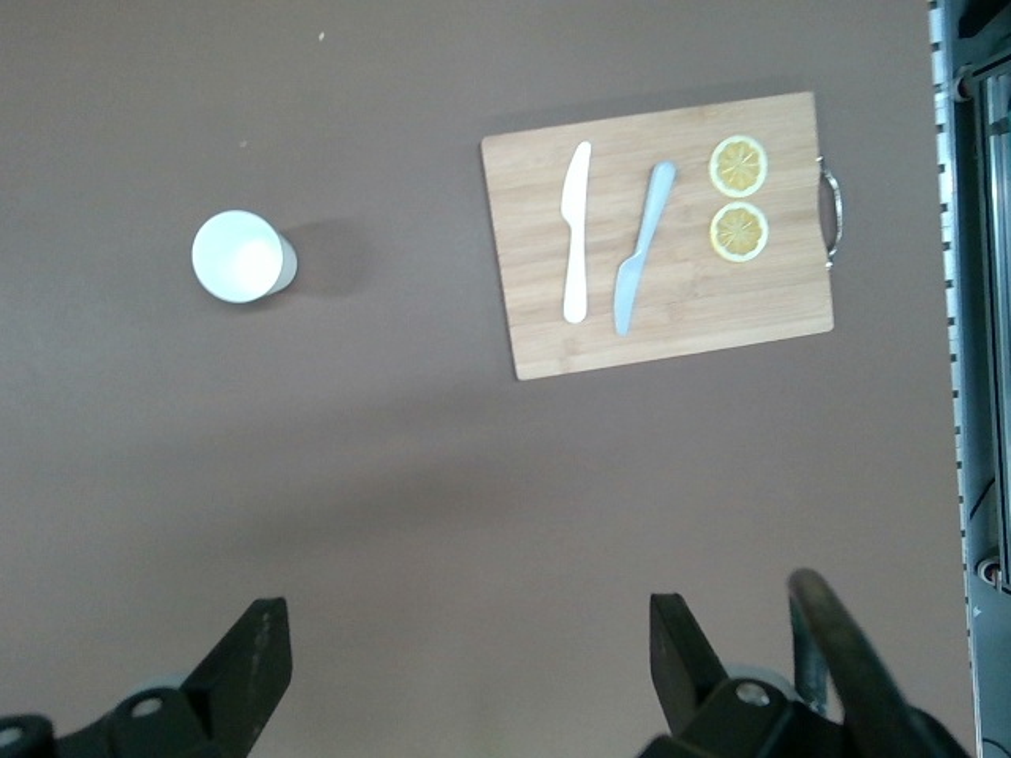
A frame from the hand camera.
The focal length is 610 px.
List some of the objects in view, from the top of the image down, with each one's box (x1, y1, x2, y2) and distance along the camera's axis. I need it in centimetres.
- wooden cutting board: [482, 93, 832, 379], 60.9 cm
- yellow lemon slice: [709, 136, 768, 197], 59.4 cm
- white knife: [561, 141, 591, 324], 58.8 cm
- light blue knife: [613, 161, 676, 336], 60.1 cm
- yellow lemon slice: [709, 202, 769, 262], 60.2 cm
- white cup: [193, 210, 297, 303], 52.2 cm

